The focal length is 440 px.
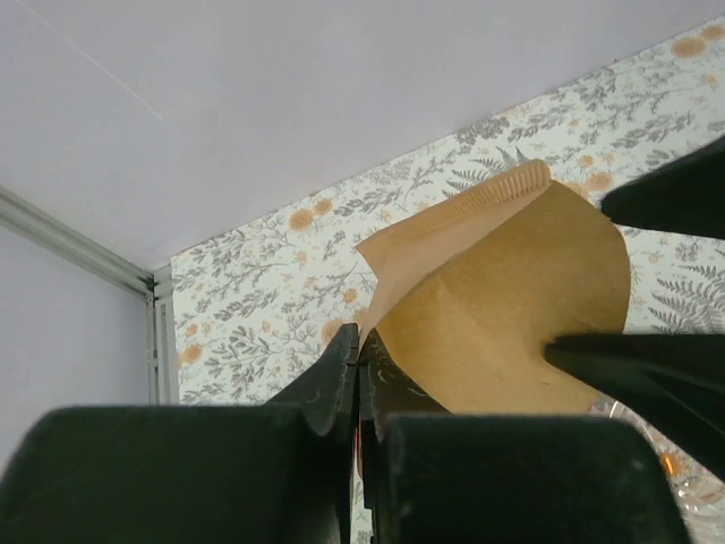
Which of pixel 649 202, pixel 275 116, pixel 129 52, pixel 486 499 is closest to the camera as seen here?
pixel 486 499

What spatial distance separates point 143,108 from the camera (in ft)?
1.664

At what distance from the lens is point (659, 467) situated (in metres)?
0.032

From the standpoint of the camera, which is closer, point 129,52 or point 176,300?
point 129,52

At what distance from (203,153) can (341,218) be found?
21.3cm

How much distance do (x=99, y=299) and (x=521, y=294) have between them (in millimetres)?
685

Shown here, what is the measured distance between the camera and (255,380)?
0.597 meters

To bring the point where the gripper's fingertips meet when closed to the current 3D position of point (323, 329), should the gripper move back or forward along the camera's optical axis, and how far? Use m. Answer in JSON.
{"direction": "forward", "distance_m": 0.451}

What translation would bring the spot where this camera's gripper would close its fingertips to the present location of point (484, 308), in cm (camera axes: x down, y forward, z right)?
(-0.8, 0.3, 4.3)

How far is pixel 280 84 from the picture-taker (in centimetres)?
53.1

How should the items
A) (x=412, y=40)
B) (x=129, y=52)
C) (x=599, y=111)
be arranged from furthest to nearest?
(x=599, y=111) > (x=412, y=40) > (x=129, y=52)

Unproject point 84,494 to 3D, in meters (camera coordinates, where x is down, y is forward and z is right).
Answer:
(0.015, 0.030, -0.019)

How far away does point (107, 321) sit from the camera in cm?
65.8

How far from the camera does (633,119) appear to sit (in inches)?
23.56

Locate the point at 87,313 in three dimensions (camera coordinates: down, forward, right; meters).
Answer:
(0.053, 0.628, -0.396)

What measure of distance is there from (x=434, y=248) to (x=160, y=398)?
0.669 m

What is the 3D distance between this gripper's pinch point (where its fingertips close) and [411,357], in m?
0.023

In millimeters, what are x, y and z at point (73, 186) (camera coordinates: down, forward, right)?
(-117, 570, -379)

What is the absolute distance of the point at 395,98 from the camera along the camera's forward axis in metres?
0.597

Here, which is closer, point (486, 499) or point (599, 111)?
point (486, 499)

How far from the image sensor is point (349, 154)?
26.00 inches

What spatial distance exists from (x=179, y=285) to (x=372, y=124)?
0.395 m

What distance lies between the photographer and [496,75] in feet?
2.007

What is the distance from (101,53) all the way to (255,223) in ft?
1.056

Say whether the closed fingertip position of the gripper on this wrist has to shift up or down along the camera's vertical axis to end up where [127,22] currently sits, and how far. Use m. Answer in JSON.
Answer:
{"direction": "up", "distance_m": 0.268}

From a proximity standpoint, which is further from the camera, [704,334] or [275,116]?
[275,116]

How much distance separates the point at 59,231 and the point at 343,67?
44.9 centimetres
